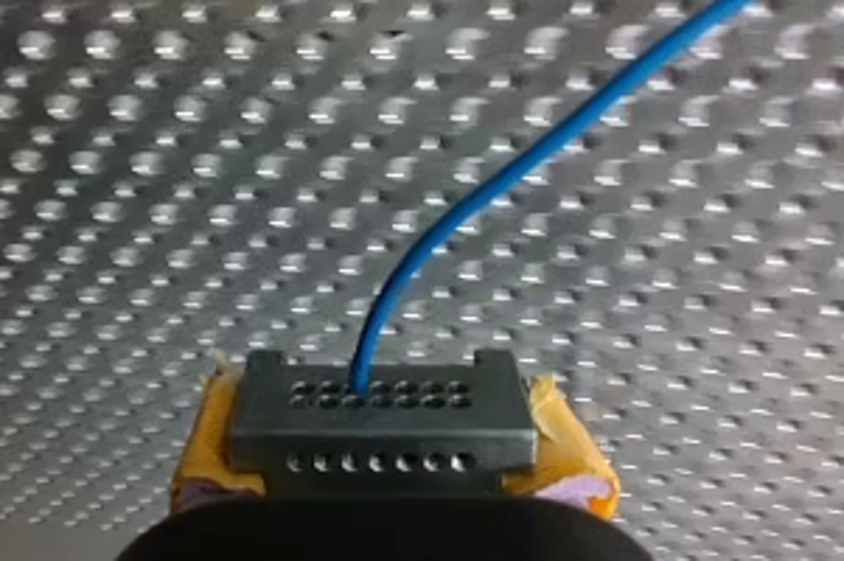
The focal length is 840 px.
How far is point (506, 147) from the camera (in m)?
0.239
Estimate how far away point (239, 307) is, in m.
0.304
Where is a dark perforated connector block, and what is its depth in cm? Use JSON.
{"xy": [430, 436], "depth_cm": 11.1}
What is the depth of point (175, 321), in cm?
31.6
